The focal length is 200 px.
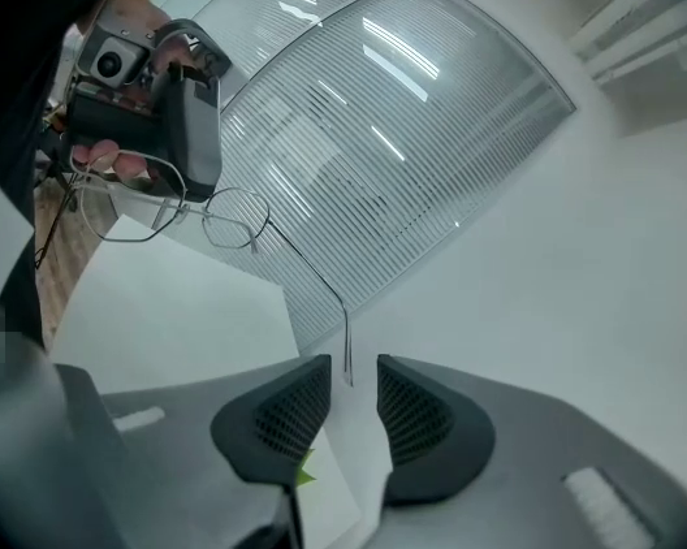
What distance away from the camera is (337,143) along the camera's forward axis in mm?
581

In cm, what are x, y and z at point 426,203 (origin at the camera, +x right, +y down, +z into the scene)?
(28.0, -23.9, 60.5)

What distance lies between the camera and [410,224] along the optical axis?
63.0 cm

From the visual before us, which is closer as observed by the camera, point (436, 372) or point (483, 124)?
point (436, 372)

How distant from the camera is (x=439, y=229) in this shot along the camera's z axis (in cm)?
62.1

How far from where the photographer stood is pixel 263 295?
1.996 ft

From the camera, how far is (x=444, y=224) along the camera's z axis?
0.614 metres

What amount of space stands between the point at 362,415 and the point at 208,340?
525 millimetres

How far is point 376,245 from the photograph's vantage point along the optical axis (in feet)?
2.173

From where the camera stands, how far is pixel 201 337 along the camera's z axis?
1.261ft

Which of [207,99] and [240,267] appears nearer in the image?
[207,99]

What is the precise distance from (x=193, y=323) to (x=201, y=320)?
21mm

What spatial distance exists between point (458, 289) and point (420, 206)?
302mm

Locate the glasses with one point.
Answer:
(236, 219)

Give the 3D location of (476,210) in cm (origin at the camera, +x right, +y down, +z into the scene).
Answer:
(46.7, -22.1, 58.0)

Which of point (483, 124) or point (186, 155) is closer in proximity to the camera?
point (186, 155)

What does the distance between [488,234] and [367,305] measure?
1.589 ft

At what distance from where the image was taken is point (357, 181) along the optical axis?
0.610 metres
